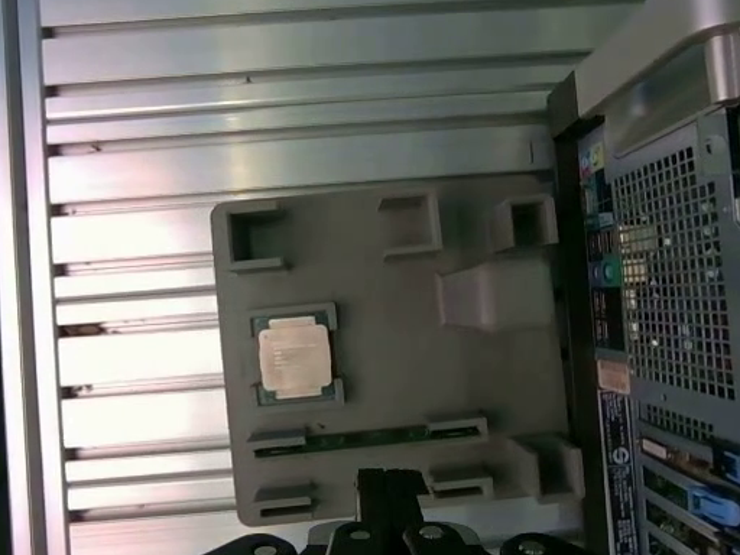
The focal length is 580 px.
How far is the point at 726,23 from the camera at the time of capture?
0.722ft

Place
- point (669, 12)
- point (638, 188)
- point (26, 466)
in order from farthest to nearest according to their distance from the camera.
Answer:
point (26, 466) > point (638, 188) > point (669, 12)

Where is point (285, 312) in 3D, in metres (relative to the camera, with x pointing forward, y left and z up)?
(0.354, 0.052, -0.022)

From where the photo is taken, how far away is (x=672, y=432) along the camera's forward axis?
11.38 inches

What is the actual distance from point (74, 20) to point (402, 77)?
0.222 meters

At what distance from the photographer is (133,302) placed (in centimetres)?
36.8

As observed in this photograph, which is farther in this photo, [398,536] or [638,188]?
[638,188]

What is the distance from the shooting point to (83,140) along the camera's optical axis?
370 millimetres

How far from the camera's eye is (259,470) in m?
0.360

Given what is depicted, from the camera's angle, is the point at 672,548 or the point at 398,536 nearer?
the point at 398,536

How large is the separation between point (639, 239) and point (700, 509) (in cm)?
13.3

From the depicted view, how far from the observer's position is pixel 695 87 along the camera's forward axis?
24.3 cm

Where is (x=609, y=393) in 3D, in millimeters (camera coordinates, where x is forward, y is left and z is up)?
(362, -149, -73)

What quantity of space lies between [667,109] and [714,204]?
0.055 meters

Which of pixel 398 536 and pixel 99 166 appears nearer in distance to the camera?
pixel 398 536

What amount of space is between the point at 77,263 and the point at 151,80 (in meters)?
0.131

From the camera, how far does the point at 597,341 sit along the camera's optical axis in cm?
36.0

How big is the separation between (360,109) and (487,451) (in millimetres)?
238

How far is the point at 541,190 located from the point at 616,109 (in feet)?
0.256

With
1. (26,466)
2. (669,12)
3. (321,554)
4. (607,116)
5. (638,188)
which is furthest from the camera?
(26,466)

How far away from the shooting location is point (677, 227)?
27.1 centimetres

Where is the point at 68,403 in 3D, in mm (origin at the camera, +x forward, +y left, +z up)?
(362, 195, -82)

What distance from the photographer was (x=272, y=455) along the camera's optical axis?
1.116 ft
